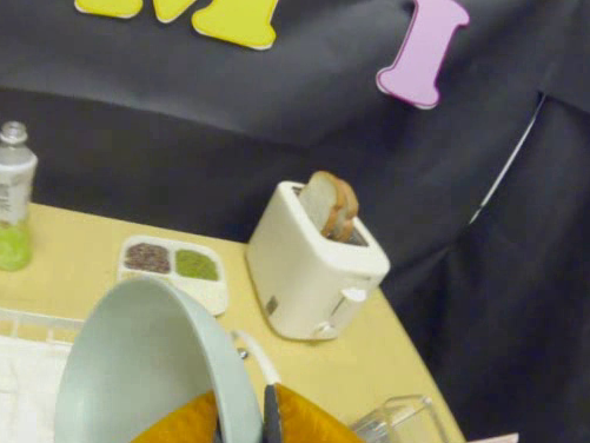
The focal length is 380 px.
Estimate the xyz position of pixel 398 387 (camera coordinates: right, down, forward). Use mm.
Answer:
(165, 284, 512)

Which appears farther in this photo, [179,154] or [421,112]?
[421,112]

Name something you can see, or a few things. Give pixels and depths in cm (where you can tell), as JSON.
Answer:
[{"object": "clear basket", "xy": [403, 428]}, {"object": "plate", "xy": [144, 375]}, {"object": "toaster", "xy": [315, 269], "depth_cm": 47.7}, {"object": "small divided tray", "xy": [173, 263], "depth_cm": 56.6}]

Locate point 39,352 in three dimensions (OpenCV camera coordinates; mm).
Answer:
(-269, 158, 312)

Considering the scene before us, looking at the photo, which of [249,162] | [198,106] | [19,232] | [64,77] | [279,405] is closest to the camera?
[279,405]

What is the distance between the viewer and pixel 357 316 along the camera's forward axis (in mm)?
645

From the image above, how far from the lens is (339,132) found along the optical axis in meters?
0.752

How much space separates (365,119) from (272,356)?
55.2 cm

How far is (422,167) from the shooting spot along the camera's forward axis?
86.6 centimetres

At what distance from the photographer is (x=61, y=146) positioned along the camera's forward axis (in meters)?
0.576

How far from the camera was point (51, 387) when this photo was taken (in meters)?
0.289

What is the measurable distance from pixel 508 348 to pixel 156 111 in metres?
0.980

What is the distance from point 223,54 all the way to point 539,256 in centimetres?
85.5

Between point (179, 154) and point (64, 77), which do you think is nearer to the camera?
point (64, 77)

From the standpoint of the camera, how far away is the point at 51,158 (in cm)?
58.0

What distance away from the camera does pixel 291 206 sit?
545mm

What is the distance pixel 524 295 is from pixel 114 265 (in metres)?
0.893

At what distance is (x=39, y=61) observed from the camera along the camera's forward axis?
0.470 meters
